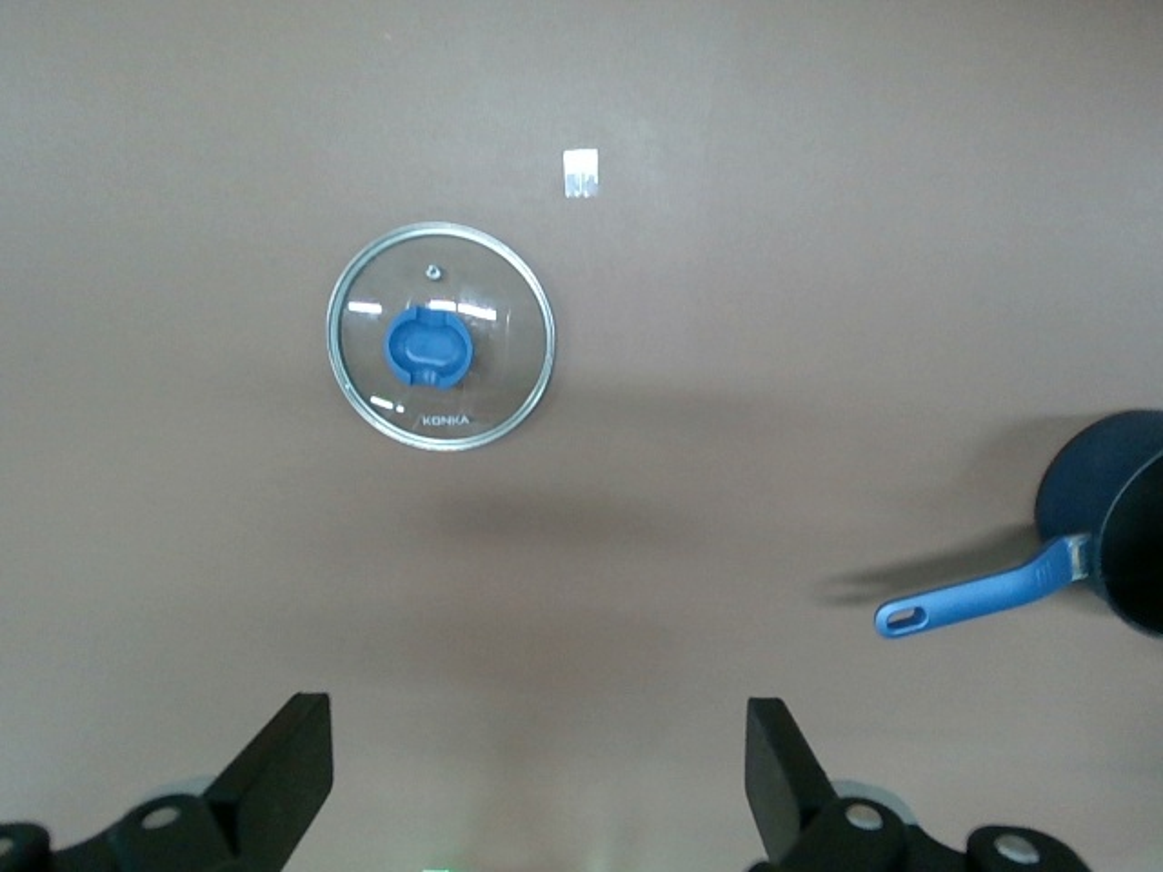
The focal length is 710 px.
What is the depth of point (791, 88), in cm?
49.9
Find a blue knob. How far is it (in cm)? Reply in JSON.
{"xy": [426, 340], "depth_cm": 48.9}
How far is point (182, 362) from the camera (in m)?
0.540
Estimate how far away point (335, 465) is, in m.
0.564
